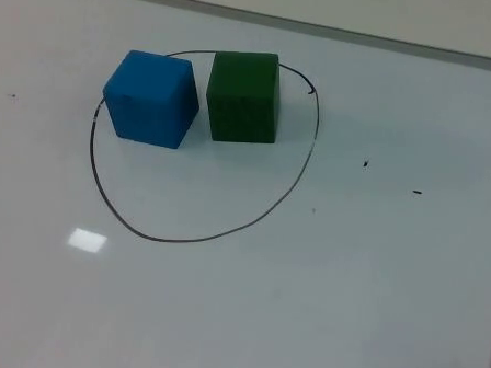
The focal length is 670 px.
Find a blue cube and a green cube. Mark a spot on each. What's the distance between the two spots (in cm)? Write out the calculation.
Blue cube: pixel (151, 101), depth ≈ 47.4 cm
Green cube: pixel (244, 81), depth ≈ 48.2 cm
Offset across the image ≈ 6.7 cm
Depth offset = 48.2 − 47.4 = 0.8 cm
Distance = √(offset across the image² + depth offset²) = √(6.7² + 0.8²) = 6.7 cm
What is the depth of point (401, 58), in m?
0.588
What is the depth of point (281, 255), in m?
0.446
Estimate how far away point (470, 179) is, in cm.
49.4
